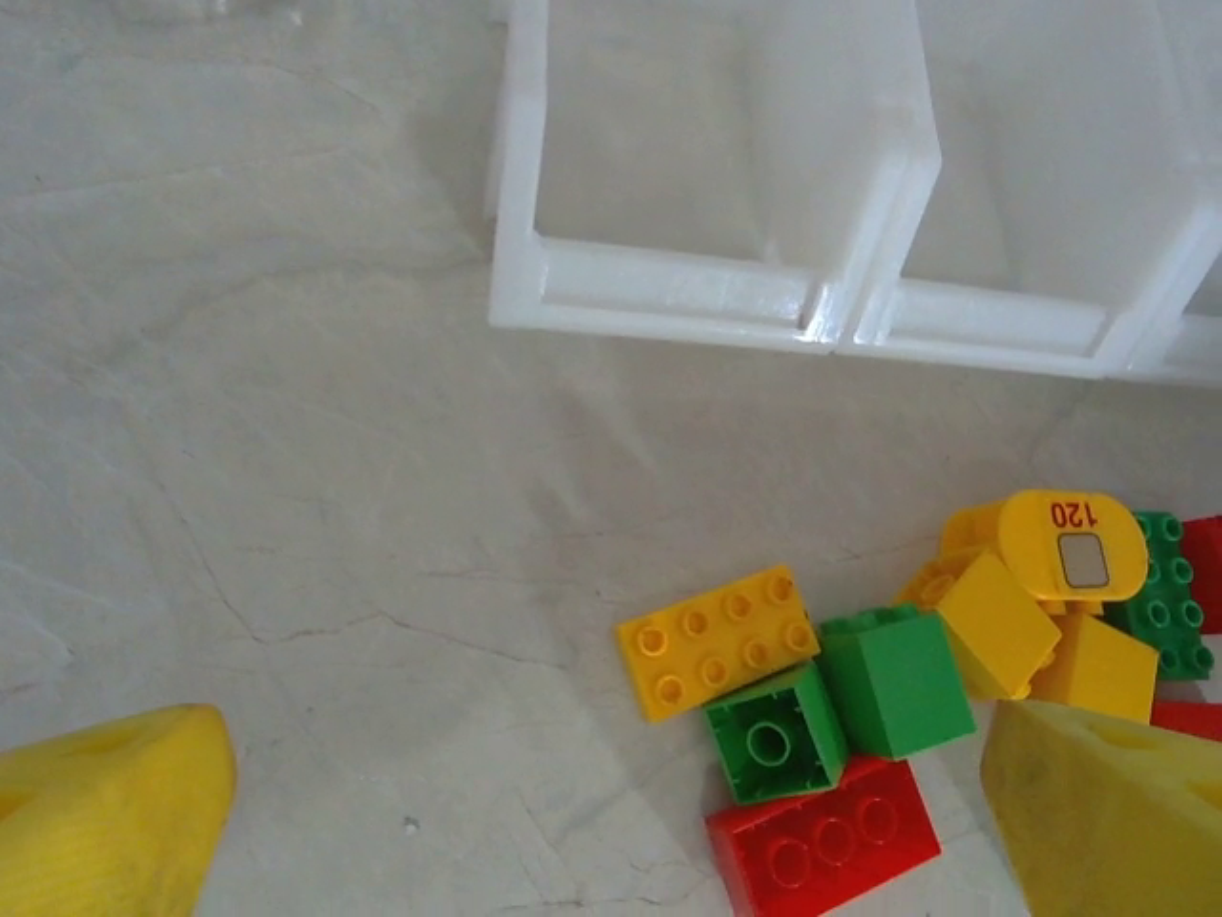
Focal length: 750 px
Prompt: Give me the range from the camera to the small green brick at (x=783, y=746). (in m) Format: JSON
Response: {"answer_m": 0.23}

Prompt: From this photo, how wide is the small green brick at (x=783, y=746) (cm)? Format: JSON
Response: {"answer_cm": 4}

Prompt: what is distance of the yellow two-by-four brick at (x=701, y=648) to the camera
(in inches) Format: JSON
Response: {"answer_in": 9}

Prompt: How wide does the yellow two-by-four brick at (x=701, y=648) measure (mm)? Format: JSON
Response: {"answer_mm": 30}

